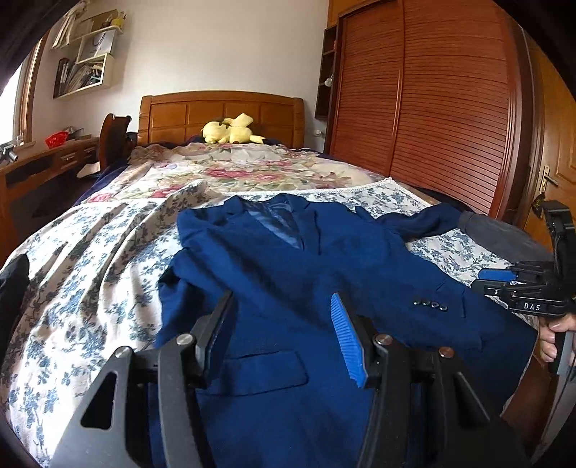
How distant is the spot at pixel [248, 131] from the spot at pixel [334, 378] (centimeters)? 171.9 cm
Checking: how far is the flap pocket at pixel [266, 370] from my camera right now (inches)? 7.1 in
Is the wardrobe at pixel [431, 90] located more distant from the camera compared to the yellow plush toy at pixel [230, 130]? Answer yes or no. no
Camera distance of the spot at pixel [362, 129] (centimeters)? 132.2 cm
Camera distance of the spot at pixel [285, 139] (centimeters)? 184.4 cm
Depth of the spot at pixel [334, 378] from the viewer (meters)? 0.172 m
